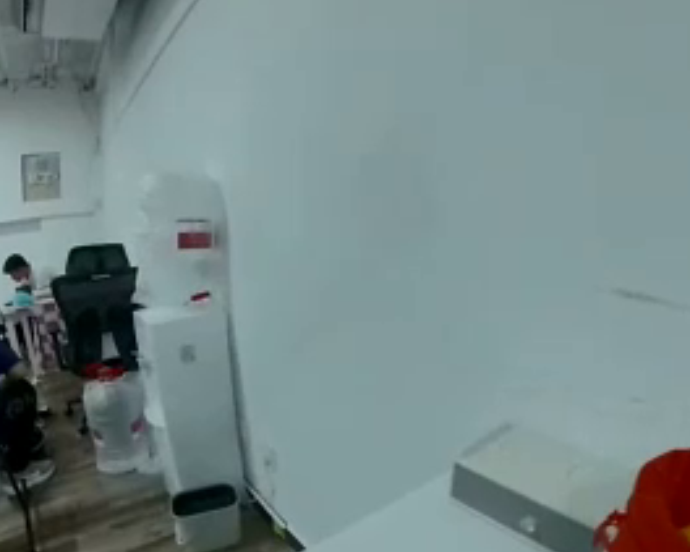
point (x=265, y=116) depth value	1.14 m
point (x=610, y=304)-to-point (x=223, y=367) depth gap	0.92 m
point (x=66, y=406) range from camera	2.26 m
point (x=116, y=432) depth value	1.60 m
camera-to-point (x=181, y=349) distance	1.28 m
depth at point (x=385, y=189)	0.76 m
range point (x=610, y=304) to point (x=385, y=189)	0.45 m
